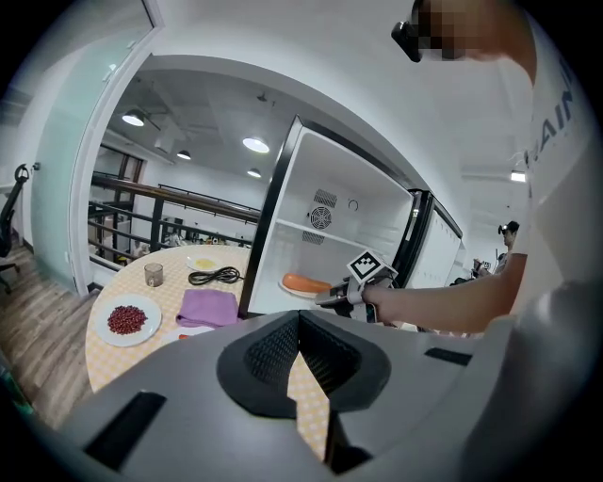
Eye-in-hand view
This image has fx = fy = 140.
What's the depth to the orange sausage at (303, 284), in metres? -> approximately 0.411 metres
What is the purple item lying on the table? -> A folded cloth
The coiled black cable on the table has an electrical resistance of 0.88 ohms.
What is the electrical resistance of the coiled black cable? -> Its electrical resistance is 0.88 ohms.
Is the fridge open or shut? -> The fridge is open.
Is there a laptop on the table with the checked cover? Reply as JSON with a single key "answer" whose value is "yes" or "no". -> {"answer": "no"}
